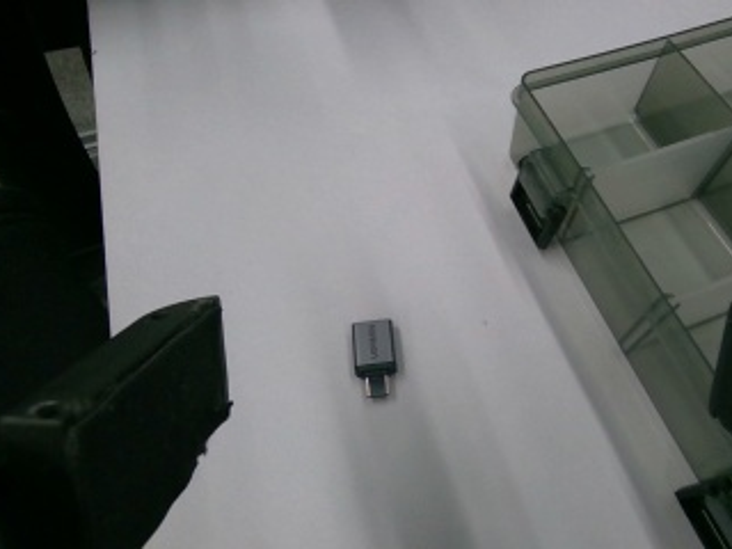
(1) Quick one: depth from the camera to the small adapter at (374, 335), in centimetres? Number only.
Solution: 17.4
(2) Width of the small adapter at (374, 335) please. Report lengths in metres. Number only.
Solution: 0.014
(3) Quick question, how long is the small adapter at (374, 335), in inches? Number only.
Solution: 1.0
